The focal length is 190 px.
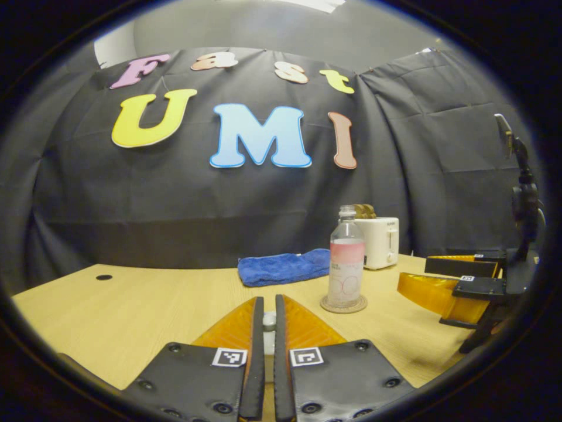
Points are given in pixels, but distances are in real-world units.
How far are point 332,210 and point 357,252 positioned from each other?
450 mm

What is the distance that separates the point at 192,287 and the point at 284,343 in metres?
0.406

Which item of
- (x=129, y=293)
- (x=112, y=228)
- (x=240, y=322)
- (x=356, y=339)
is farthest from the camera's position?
(x=112, y=228)

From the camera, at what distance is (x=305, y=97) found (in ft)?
2.496

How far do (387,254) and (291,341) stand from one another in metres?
0.519

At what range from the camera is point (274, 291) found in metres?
0.384

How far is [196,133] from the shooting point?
0.586 metres

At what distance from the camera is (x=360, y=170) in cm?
79.5

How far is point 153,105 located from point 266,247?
81.8 centimetres

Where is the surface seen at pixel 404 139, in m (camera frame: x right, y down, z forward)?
(0.686, -0.449, 0.800)

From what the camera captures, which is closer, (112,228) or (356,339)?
(356,339)

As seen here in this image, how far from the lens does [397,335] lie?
163 mm

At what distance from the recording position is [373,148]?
0.836 metres

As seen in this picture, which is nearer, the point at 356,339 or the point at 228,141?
the point at 356,339

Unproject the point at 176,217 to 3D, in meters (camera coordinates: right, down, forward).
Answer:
(-0.338, 0.022, 0.540)

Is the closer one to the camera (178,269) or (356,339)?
(356,339)

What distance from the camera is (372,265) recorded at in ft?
1.586

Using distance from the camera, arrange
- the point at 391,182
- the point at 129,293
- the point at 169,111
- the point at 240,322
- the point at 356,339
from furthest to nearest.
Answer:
the point at 391,182 → the point at 169,111 → the point at 129,293 → the point at 356,339 → the point at 240,322

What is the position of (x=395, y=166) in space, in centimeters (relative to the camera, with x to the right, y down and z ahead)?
(60.8, -27.0, 83.5)

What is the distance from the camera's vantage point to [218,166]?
0.600m

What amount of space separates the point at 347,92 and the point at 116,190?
1.274 m

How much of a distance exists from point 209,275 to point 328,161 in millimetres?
657

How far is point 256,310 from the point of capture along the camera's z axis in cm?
10.8
